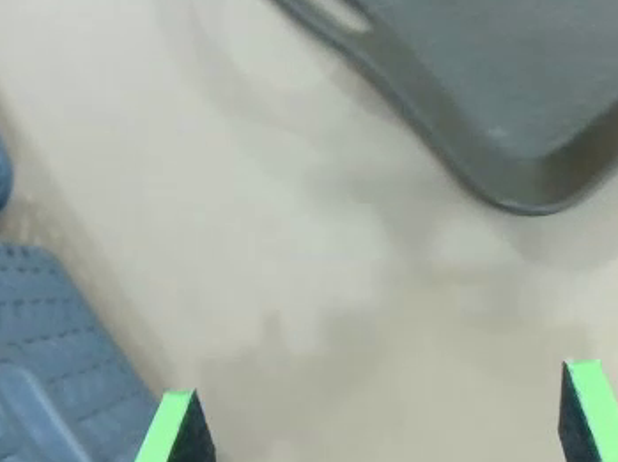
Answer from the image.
Operator: Report the depth value at the spot at (119, 452). Answer in a sentence.
Robot: It's 8.4 inches away.
Operator: From this vantage point, how far off is the spot at (319, 326)? Tell me briefly.
Robot: Somewhere near 10.3 inches.
Operator: What's the depth of the spot at (54, 55) in this frame? Tell me briefly.
Robot: Somewhere near 11.1 inches.
Operator: distance from camera to the spot at (505, 390)? Tell me briefly.
Robot: Looks like 9.8 inches.
Operator: What's the camera-distance offset of the spot at (69, 124) beyond the spot at (422, 101)? Answer in a sentence.
Robot: The spot at (69, 124) sits 1.8 inches further back.
Operator: How far is the spot at (268, 183) from where the picture was taken? Answer in a sentence.
Robot: That's 10.4 inches.
